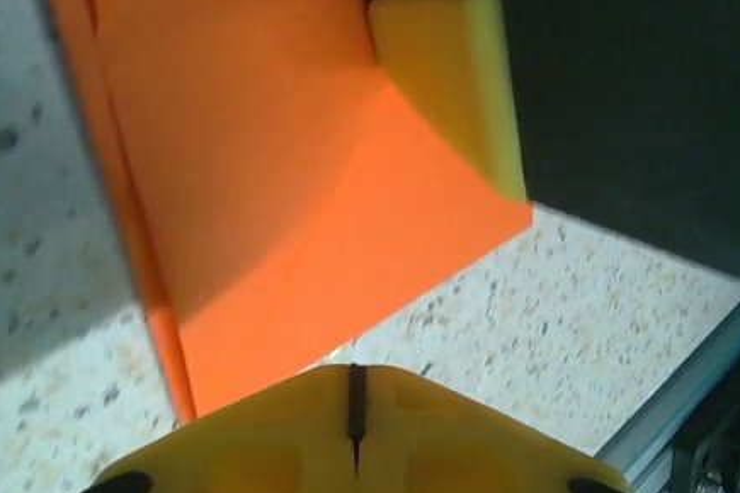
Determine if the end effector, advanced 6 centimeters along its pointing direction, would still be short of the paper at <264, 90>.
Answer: No.
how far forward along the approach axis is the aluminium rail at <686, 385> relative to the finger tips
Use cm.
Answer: 14.3 centimeters or so.
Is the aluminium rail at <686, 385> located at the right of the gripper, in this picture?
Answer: Yes.
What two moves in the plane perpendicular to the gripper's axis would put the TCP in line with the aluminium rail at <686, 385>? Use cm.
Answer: It's 14.1 centimeters to the right and 14.2 centimeters down.
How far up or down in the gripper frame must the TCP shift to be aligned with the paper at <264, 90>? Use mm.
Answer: For the arm to point straight at the paper at <264, 90>, its up/down shift in the gripper frame is 34 millimeters up.
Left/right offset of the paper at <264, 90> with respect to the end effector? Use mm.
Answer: 16 millimeters to the left, more or less.
